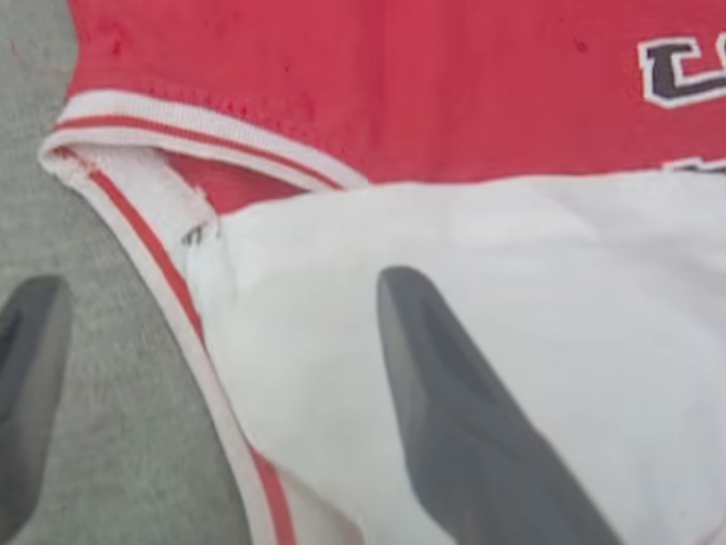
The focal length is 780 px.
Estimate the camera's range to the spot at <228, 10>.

about 213 mm

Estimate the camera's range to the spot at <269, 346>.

about 164 mm

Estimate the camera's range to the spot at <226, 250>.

about 173 mm

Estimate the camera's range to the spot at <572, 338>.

about 173 mm

